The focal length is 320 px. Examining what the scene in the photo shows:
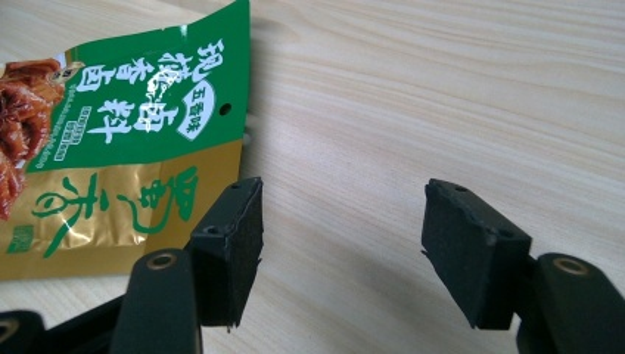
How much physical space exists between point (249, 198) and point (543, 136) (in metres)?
0.141

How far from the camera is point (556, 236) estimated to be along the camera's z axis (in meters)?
0.130

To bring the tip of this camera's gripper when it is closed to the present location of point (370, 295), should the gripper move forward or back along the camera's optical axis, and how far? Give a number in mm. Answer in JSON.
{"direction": "forward", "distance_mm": 21}

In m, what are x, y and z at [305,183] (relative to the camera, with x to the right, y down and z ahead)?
(-0.003, 0.003, 0.161)

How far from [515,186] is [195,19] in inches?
9.06

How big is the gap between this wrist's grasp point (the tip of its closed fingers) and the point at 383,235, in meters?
0.043

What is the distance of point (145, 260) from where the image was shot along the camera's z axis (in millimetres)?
66

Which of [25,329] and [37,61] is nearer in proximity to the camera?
[25,329]

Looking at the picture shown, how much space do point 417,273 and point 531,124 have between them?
9.0 cm

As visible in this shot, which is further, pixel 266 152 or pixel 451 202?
pixel 266 152

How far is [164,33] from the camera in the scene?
0.717ft

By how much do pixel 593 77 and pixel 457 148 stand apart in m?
0.076

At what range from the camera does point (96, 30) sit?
250mm

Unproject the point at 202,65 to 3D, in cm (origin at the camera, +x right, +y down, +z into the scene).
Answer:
(-6.8, -7.0, 20.0)

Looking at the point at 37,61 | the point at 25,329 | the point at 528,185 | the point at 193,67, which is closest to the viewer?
the point at 25,329

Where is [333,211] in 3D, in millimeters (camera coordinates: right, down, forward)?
(10, 17, 152)

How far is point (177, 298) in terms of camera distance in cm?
5.5

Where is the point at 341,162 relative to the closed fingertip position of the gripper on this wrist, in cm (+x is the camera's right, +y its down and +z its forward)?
(0.6, -1.4, 5.0)

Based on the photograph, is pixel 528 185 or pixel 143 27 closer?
pixel 528 185

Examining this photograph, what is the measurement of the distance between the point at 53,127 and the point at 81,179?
4.7 centimetres

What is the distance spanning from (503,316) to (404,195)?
0.265ft

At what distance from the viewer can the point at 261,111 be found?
186 millimetres

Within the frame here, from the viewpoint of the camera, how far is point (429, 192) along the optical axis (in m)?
0.096

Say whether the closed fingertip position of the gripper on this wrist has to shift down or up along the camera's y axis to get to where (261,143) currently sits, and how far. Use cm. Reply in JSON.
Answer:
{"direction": "up", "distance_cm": 2.5}

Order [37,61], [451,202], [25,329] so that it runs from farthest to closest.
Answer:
[37,61], [451,202], [25,329]

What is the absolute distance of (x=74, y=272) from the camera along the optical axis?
0.158 m

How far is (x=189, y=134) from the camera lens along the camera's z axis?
0.583 feet
